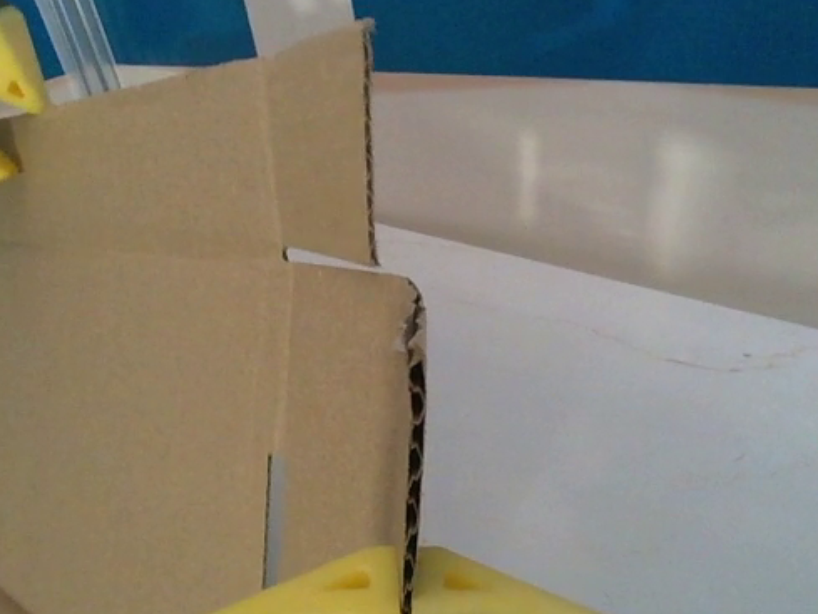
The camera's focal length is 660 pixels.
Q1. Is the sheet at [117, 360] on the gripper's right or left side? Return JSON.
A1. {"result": "left"}

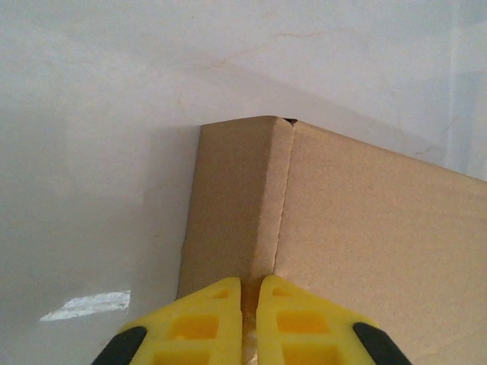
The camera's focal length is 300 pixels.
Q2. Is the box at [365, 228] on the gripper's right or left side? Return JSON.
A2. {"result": "right"}

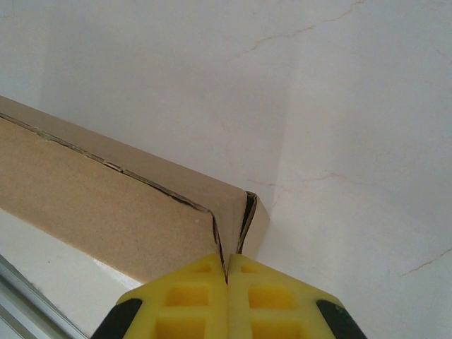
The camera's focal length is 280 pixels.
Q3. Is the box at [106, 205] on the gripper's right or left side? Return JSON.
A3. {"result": "left"}

